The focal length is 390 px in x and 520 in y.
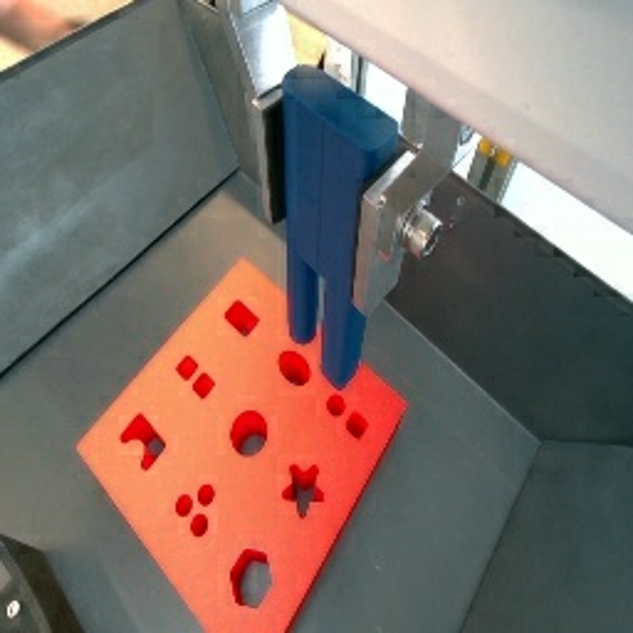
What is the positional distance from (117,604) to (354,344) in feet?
1.090

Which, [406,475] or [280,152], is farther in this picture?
[406,475]

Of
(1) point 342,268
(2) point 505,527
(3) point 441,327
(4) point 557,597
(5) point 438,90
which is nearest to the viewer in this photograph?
(5) point 438,90

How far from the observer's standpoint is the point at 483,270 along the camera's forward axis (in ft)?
1.276

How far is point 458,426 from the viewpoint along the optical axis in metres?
0.432

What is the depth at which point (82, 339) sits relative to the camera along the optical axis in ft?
1.539

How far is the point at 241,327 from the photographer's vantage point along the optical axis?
449 millimetres

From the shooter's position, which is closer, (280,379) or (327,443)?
(327,443)

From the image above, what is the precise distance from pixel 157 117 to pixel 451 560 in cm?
54.3

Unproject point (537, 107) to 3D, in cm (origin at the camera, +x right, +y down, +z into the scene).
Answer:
(3.7, -2.6, 6.3)

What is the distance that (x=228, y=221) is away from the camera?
0.555 meters

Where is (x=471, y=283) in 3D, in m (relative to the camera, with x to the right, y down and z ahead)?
(0.170, -0.026, 0.405)

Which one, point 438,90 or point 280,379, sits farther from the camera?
point 280,379

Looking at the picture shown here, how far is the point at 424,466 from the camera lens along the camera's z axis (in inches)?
16.28

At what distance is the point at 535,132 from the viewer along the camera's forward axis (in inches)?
2.53

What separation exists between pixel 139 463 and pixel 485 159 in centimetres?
41.9

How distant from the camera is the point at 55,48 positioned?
1.532 feet

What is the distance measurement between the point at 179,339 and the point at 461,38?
389 mm

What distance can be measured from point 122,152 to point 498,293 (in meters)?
0.478

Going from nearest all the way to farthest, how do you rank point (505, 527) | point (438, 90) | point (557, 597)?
point (438, 90), point (557, 597), point (505, 527)

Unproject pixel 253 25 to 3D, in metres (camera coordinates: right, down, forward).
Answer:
(-0.018, -0.068, 0.120)

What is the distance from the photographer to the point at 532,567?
13.54 inches

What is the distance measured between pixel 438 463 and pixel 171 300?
13.92 inches
